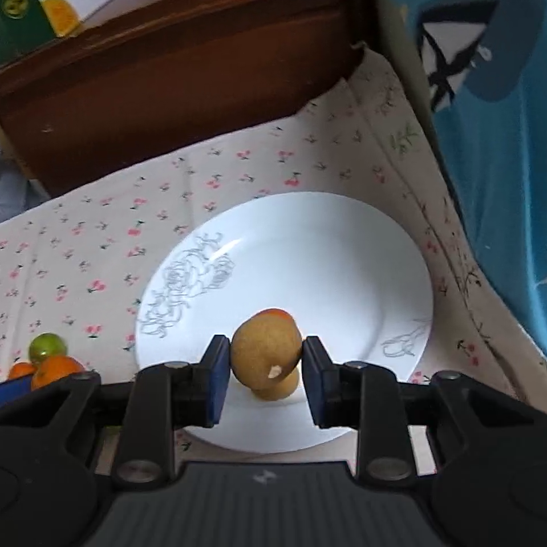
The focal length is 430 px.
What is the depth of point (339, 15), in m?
0.357
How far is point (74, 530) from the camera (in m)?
0.041
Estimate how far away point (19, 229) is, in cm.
45.2
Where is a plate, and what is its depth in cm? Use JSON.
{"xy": [321, 257], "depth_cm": 31.0}
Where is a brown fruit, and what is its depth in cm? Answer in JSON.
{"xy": [264, 342], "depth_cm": 14.1}
